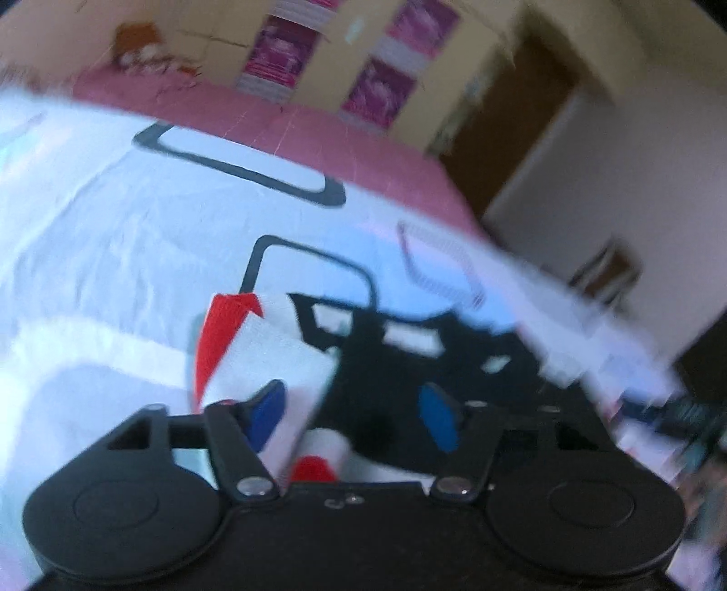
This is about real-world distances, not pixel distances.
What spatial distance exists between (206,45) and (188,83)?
0.704 metres

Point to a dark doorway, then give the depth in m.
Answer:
(522, 105), 2.476 m

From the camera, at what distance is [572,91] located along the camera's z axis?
2.347 m

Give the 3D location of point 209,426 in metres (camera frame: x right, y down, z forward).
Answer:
(-0.040, 0.030, 0.080)

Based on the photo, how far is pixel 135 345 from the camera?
146 millimetres

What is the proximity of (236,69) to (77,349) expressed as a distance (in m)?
2.359

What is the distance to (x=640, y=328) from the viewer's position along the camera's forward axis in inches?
69.45

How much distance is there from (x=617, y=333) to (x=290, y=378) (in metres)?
0.872

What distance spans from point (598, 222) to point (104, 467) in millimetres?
3017

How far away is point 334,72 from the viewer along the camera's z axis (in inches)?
72.92

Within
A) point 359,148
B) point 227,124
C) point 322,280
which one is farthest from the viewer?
point 359,148

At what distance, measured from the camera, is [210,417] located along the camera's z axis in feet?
0.281

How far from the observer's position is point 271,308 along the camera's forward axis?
203mm

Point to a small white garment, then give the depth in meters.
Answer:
(272, 350), 0.169 meters

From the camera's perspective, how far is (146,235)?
0.197 meters

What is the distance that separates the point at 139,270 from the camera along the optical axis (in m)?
0.177

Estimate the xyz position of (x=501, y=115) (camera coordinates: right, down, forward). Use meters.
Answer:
(1.296, -1.823, 2.549)

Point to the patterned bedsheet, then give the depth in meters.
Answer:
[113, 227], 0.184 meters

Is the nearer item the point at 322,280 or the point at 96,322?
the point at 96,322

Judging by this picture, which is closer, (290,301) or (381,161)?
(290,301)
